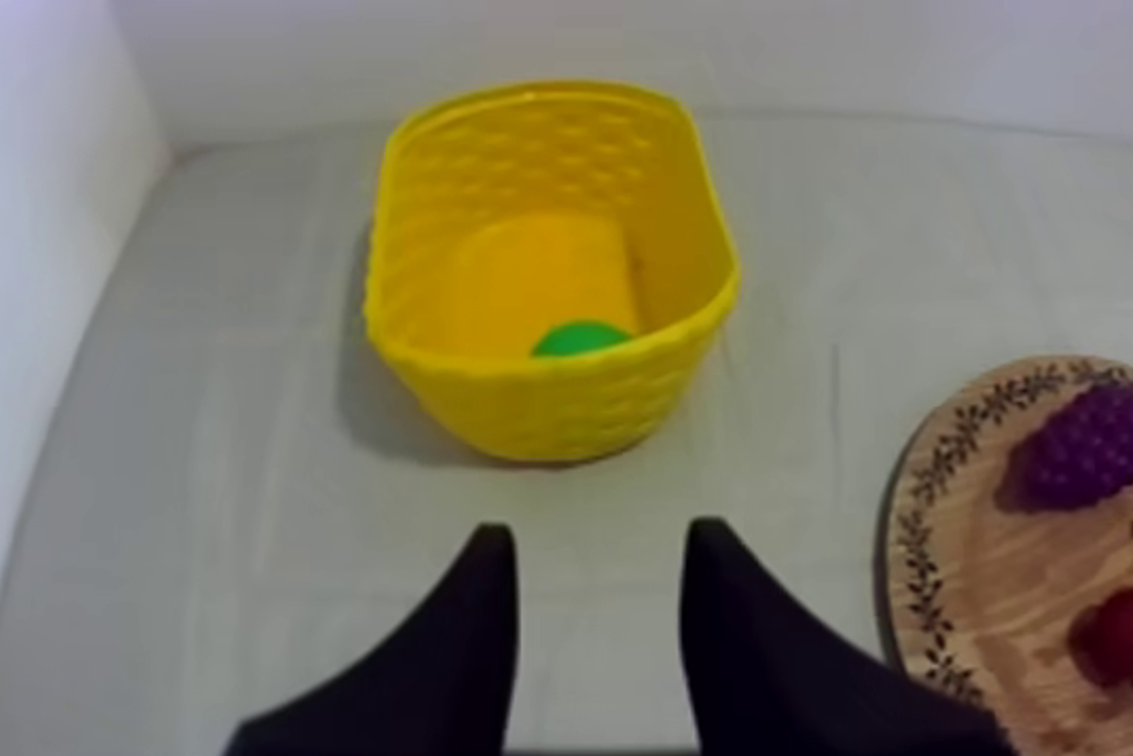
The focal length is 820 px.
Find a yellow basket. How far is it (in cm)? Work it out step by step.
Pixel: (555, 407)
Edge pixels: (367, 272), (740, 272)
Size in pixels = 740 - 367 = 373 px
True size ≈ 19.8 cm
Distance = focal length · true size / size in pixels = 820 · 19.8 / 373 = 43.5 cm
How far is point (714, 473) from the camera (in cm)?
48.0
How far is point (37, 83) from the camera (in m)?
0.470
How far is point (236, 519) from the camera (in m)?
0.470
